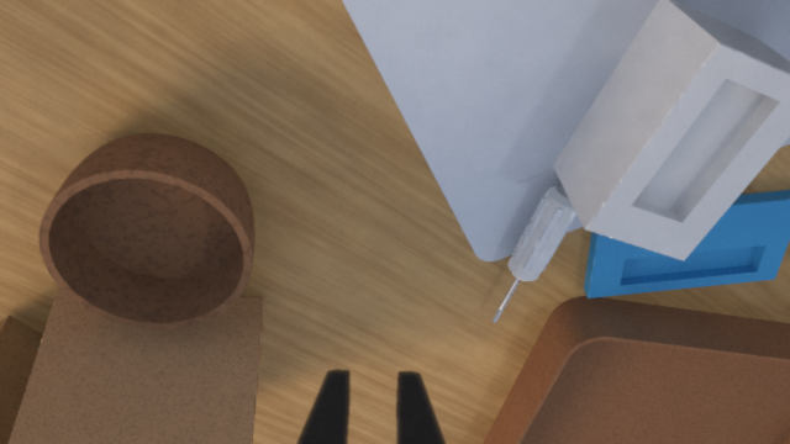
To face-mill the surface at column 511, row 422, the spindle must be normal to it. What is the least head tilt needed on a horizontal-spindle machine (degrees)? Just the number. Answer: 0
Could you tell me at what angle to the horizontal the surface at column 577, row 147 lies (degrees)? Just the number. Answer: 90
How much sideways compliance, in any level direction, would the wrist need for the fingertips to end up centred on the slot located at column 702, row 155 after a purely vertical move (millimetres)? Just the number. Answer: 149
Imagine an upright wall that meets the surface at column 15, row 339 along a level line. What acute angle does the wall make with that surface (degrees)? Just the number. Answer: 0
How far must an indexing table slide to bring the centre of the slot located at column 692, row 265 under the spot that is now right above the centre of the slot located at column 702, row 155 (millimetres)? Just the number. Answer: 110
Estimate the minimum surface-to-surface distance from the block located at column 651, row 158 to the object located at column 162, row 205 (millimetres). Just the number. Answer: 150
